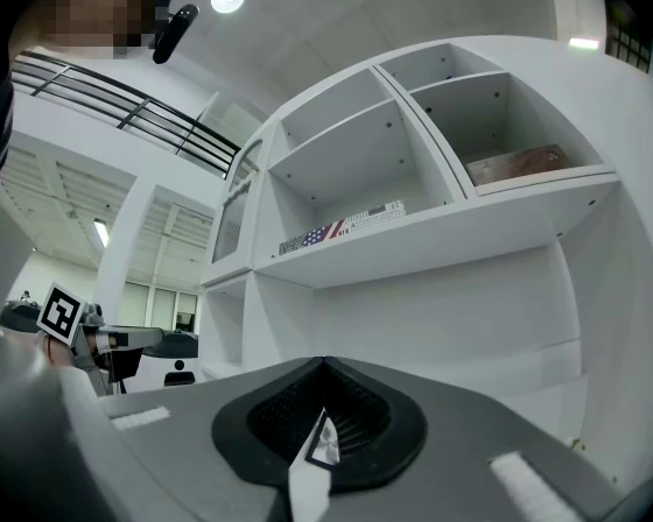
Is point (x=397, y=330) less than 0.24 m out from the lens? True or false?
False.

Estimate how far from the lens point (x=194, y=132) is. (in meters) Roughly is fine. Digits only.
1.92

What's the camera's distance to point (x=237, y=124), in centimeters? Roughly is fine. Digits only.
291

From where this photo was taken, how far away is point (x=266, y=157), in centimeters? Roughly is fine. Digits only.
50

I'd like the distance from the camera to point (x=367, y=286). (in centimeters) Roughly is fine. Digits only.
50

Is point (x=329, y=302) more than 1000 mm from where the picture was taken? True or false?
False.

